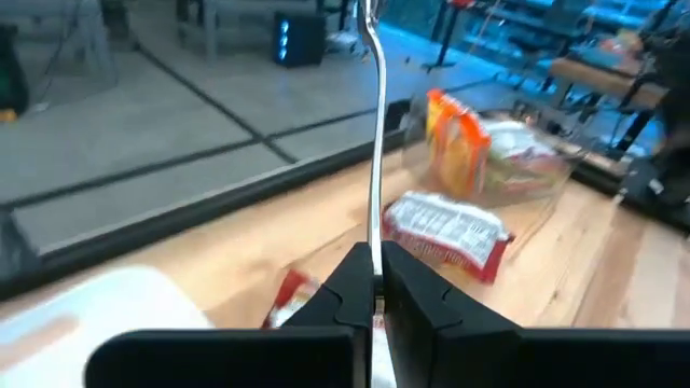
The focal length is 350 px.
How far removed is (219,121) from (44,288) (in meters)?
2.32

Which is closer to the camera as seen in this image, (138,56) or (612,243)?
(612,243)

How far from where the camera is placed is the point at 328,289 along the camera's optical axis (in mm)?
73

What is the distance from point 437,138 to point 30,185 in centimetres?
198.4

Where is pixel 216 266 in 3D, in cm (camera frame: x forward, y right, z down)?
(32.4, -12.2, 6.4)

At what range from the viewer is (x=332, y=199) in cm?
44.2

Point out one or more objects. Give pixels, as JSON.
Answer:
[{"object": "spoon", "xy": [377, 134]}]

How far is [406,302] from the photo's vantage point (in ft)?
0.24

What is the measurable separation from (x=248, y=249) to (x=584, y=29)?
4104 millimetres

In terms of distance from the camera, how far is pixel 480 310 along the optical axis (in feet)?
0.21

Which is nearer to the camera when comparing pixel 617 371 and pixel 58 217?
pixel 617 371

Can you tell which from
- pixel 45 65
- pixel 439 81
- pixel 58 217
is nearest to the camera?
pixel 58 217

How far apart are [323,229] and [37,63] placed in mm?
3458

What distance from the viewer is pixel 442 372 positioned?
2.16 inches

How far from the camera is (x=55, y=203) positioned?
157.5cm

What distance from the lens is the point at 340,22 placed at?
4323 millimetres

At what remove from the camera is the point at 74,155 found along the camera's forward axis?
1.86m

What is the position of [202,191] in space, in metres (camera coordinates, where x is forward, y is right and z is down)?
(1.791, -0.746, -0.032)
